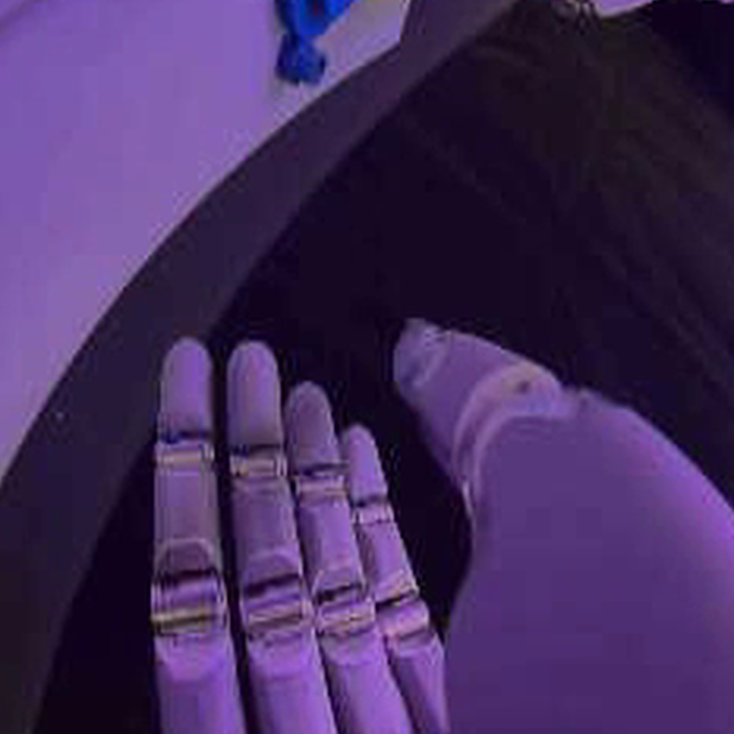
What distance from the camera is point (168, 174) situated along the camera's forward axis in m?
0.184

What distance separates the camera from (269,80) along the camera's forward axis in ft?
0.708

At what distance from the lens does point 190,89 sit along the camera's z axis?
169mm

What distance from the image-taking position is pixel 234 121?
0.208 meters

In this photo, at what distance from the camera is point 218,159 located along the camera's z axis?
21.2 cm
